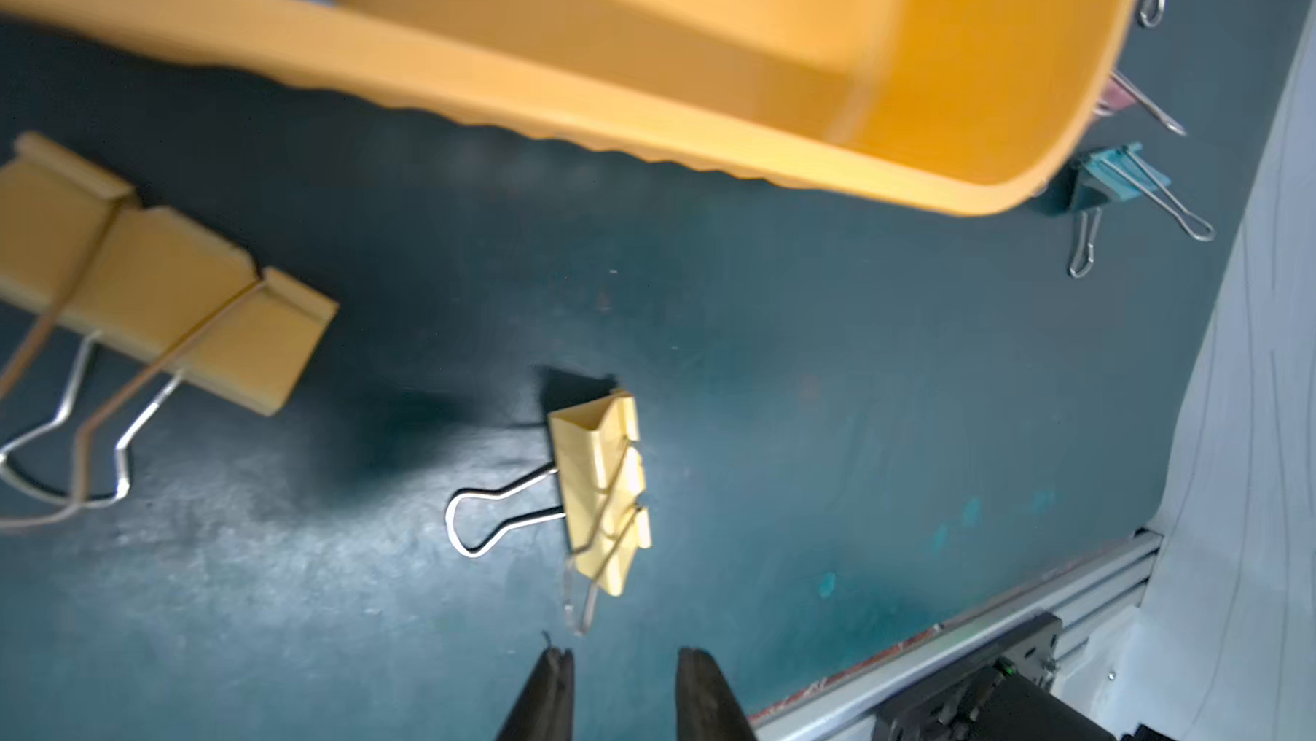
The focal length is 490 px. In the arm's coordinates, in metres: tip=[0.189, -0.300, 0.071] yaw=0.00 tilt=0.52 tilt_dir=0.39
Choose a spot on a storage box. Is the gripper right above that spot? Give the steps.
Storage box: pixel (616, 130)
Where the gripper would land: (529, 524)
Offset right in the image ≈ -0.003 m
Offset up in the image ≈ 0.089 m
Image right, in the arm's axes = (cos(yaw), sin(yaw)) = (cos(0.00), sin(0.00)) = (1.000, 0.000)
Image up, in the arm's axes = (-sin(yaw), cos(yaw)) = (0.000, 1.000)
Move = offset right × image right + offset up × image up = -0.003 × (1.000, 0.000) + 0.089 × (0.000, 1.000) = (-0.003, 0.089) m
Target = tip + move = (0.189, -0.300) + (-0.003, 0.089) = (0.186, -0.211) m
Length of the move = √((-0.003)² + 0.089²) = 0.089 m
Lined up (within 0.02 m)? 0.089 ≥ 0.02, so no
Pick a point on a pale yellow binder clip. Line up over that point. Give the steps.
Pale yellow binder clip: pixel (601, 494)
Where the gripper would land: (529, 524)
Offset right in the image ≈ 0.018 m
Offset up in the image ≈ 0.011 m
Image right, in the arm's axes = (cos(yaw), sin(yaw)) = (cos(0.00), sin(0.00)) = (1.000, 0.000)
Image up, in the arm's axes = (-sin(yaw), cos(yaw)) = (0.000, 1.000)
Move = offset right × image right + offset up × image up = 0.018 × (1.000, 0.000) + 0.011 × (0.000, 1.000) = (0.018, 0.011) m
Target = tip + move = (0.189, -0.300) + (0.018, 0.011) = (0.207, -0.289) m
Length of the move = √(0.018² + 0.011²) = 0.021 m
Already lined up (within 0.02 m)? 0.021 ≥ 0.02, so no
